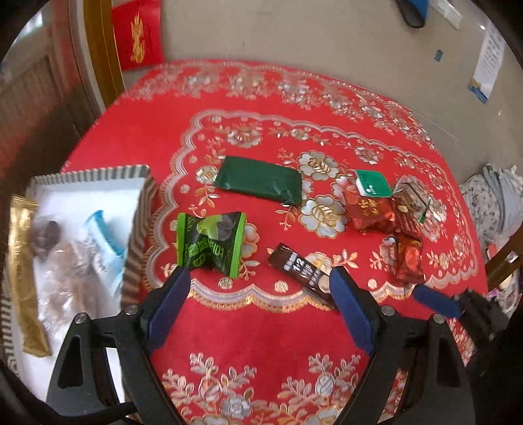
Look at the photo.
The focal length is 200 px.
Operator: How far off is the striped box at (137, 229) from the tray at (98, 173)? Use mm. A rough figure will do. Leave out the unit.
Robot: 95
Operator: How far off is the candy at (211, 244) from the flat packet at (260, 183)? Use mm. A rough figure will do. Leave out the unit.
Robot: 93
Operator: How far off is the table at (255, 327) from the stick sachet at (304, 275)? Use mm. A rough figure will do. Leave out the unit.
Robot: 64
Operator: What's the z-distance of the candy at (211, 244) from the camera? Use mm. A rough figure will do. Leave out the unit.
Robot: 154
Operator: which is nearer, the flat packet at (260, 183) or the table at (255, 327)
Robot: table
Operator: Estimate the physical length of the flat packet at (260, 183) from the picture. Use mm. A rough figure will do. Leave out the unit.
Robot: 96
